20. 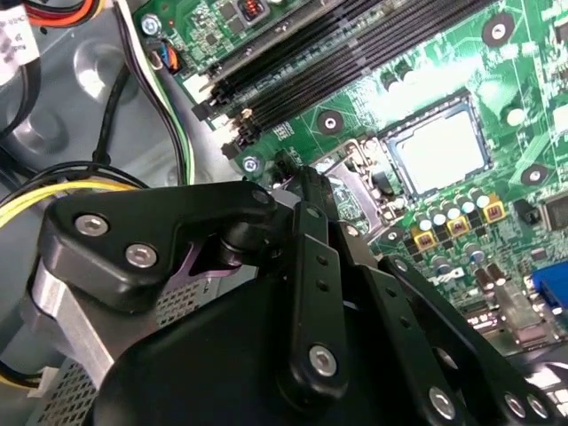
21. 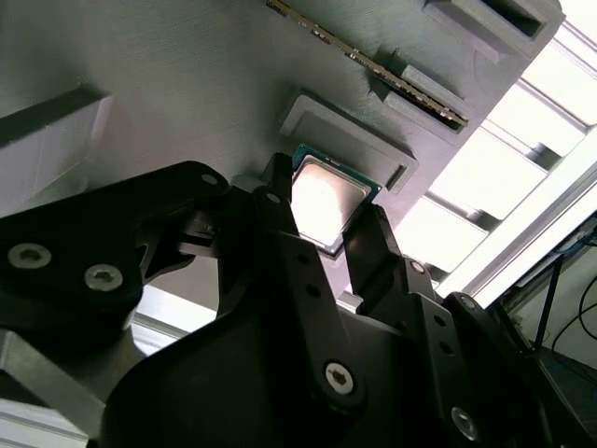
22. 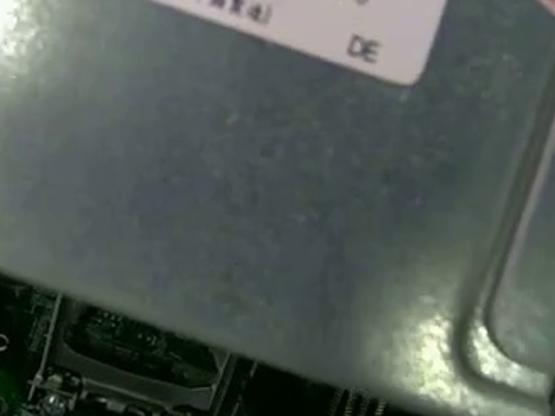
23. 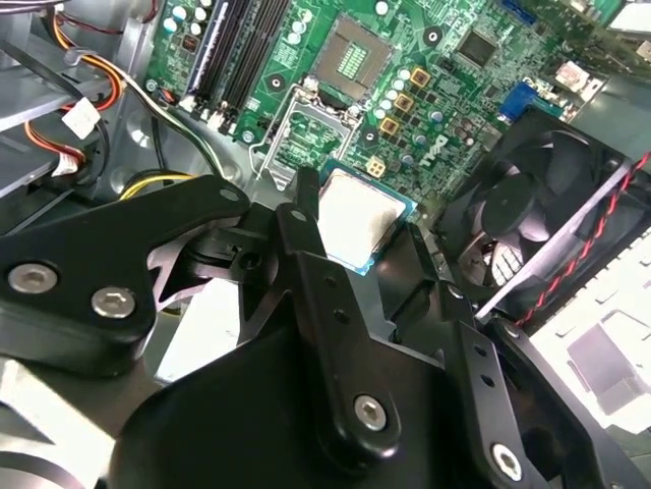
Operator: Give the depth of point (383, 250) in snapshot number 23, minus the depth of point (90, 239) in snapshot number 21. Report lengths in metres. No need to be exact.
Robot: 0.09 meters
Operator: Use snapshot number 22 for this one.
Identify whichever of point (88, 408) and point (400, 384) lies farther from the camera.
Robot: Point (88, 408)
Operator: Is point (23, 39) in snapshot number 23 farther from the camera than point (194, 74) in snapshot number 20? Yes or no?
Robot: Yes
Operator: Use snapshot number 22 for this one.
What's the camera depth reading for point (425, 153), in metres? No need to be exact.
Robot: About 0.04 meters
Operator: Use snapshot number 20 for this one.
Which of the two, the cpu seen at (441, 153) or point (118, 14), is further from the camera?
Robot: The cpu seen at (441, 153)
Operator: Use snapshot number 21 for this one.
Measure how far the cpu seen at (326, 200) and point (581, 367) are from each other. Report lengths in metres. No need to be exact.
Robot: About 1.65 meters
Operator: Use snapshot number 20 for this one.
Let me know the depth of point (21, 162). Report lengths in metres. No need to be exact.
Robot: About 0.19 meters
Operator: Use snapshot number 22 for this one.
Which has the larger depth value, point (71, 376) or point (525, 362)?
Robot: Point (71, 376)
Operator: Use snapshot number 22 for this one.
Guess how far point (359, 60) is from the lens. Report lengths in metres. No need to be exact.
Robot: About 0.04 meters
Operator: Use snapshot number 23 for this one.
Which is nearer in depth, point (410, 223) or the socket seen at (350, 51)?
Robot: Point (410, 223)
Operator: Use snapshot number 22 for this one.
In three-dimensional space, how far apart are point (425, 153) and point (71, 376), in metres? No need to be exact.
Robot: About 0.16 meters
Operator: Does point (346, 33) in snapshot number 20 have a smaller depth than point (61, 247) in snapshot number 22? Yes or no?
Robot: No
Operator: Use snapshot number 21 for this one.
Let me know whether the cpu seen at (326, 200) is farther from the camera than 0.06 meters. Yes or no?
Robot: Yes
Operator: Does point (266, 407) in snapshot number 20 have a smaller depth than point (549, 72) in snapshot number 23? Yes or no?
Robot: Yes
